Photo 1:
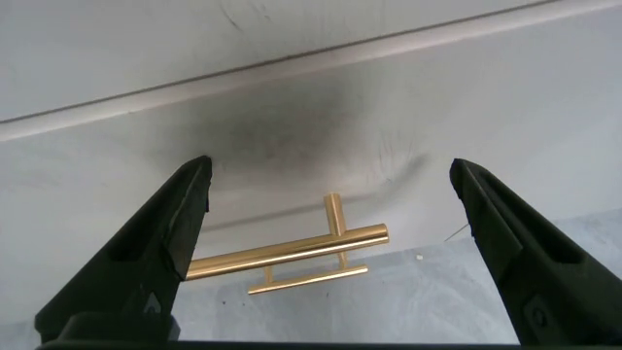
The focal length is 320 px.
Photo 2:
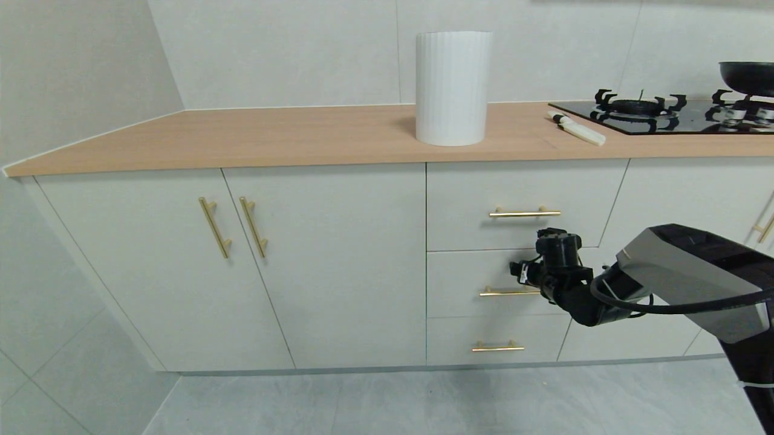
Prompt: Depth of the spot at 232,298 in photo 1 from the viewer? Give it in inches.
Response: 23.0 inches

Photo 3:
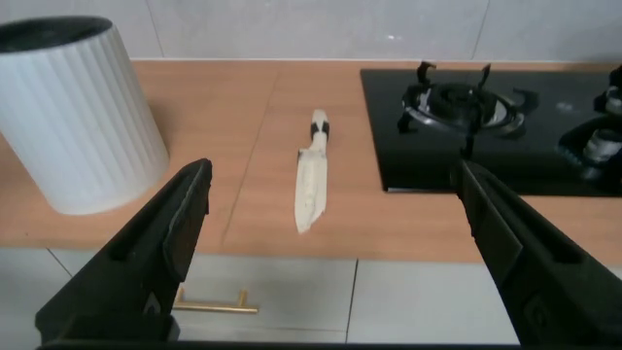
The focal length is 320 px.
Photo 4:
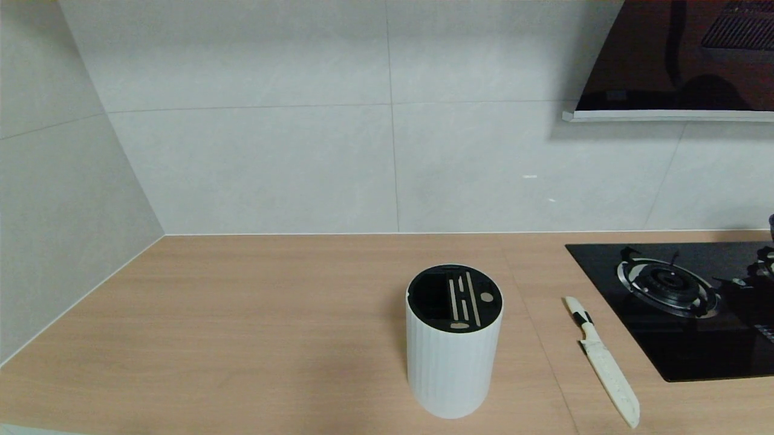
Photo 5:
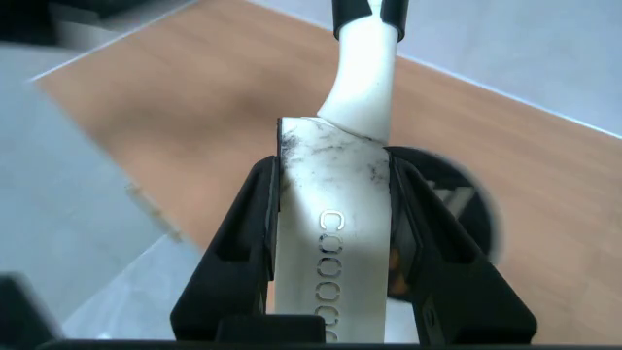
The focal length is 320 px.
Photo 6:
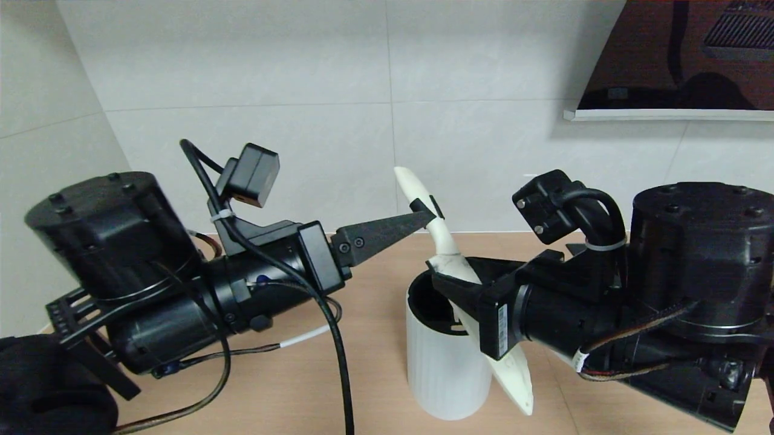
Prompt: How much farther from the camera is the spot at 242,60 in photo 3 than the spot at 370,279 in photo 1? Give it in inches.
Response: 7.9 inches

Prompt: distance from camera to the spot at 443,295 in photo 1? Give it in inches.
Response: 22.4 inches

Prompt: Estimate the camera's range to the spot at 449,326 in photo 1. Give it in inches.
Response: 21.6 inches

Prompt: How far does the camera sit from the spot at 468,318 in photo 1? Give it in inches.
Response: 21.7 inches

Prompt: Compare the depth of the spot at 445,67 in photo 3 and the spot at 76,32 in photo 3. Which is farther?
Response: the spot at 445,67 in photo 3

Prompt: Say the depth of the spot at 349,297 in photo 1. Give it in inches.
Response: 22.6 inches

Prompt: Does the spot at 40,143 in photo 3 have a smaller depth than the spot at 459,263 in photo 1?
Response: yes

